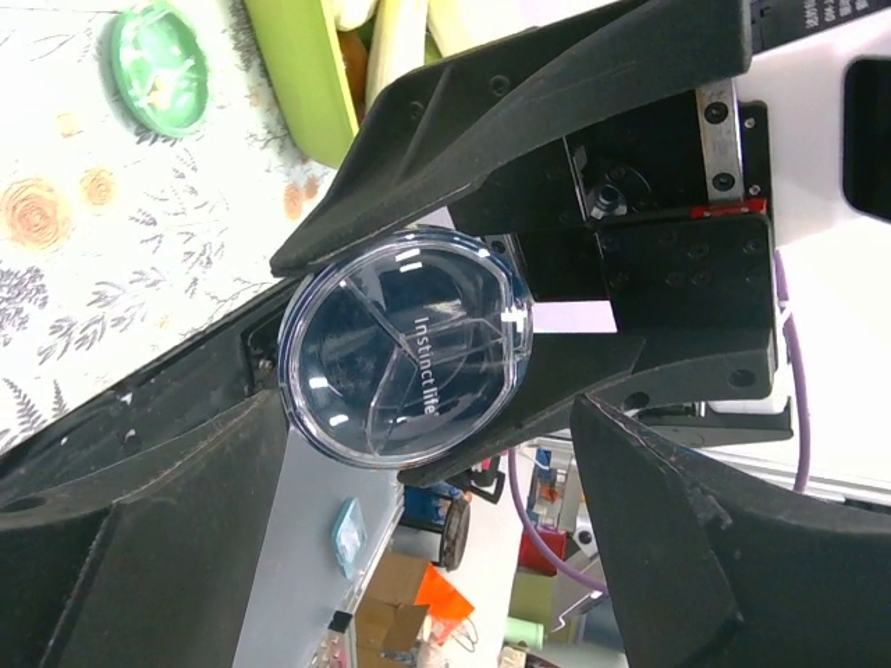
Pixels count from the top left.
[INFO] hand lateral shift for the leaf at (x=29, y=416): left: 0.212 m
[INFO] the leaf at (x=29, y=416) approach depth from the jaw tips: 0.067 m
